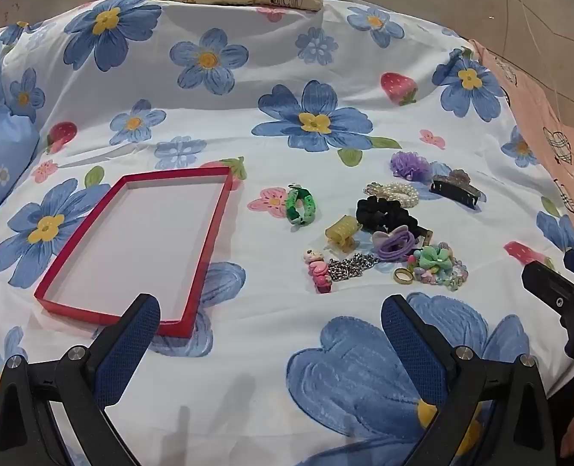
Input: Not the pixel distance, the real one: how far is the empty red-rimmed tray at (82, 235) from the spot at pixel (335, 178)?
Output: Best guess: 41.0 cm.
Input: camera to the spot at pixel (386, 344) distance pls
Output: Looks like 19.8 cm.
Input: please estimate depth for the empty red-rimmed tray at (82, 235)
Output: It's about 30.5 cm away.
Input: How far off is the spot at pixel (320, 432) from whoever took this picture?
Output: Somewhere near 14.6 cm.
